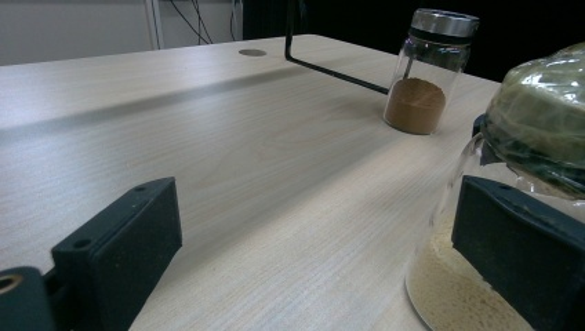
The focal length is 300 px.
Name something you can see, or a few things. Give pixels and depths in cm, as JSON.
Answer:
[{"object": "jar", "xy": [511, 228], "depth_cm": 7.2}]

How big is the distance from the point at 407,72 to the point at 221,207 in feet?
0.70

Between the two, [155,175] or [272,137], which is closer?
[155,175]

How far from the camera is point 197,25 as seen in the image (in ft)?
5.42

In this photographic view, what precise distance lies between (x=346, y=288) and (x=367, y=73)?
1.291 ft

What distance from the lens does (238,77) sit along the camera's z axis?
400mm

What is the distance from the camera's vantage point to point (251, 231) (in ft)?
0.57

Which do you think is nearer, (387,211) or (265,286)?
(265,286)

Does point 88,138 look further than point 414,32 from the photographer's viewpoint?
No

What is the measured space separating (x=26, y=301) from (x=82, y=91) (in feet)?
1.13

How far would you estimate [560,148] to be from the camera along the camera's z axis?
0.08 m

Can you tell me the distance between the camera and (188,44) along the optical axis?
5.445ft

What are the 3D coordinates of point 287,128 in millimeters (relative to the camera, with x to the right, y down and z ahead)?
(-3, -35, 287)

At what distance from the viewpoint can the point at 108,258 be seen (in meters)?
0.05

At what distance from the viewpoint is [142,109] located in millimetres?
293

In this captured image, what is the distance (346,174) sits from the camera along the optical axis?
0.23 metres

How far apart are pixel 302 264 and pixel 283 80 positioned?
0.30 m

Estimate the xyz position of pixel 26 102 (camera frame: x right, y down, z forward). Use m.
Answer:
(-0.253, -0.060, 0.284)
